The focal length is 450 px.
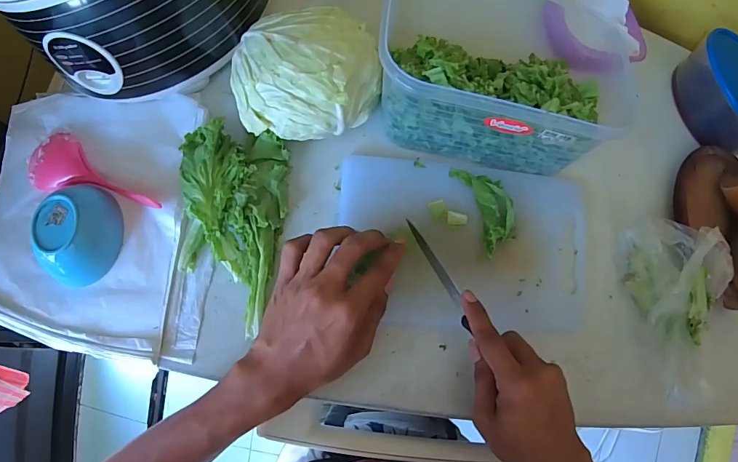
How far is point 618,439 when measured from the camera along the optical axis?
1.342 metres

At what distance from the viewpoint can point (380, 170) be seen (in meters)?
0.405

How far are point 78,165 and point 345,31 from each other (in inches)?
11.39

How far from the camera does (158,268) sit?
1.233 ft

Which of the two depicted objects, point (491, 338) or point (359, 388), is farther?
point (359, 388)

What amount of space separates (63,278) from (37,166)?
12.8cm

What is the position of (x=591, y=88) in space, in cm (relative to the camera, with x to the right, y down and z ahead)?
(21.1, -13.7, 37.0)

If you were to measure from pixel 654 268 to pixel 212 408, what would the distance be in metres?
0.422

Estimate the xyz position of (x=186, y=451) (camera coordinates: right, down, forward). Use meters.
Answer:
(-0.142, 0.173, 0.301)

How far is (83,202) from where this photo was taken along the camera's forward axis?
0.347 m

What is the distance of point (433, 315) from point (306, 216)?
0.471ft

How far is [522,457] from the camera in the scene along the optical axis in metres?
0.289

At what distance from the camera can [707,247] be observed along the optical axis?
0.328m

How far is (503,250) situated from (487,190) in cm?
5.7

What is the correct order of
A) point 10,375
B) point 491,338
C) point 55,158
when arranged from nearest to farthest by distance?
1. point 491,338
2. point 55,158
3. point 10,375

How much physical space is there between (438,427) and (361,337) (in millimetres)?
228

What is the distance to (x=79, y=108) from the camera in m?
0.404

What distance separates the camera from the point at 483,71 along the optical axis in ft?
1.277

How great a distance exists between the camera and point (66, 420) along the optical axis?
1.109 m

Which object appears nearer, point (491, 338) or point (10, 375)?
point (491, 338)

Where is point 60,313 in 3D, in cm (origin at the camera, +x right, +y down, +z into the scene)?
(-30.3, 7.7, 36.0)

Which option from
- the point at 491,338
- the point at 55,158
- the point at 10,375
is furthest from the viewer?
the point at 10,375

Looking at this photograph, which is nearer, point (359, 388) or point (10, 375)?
point (359, 388)
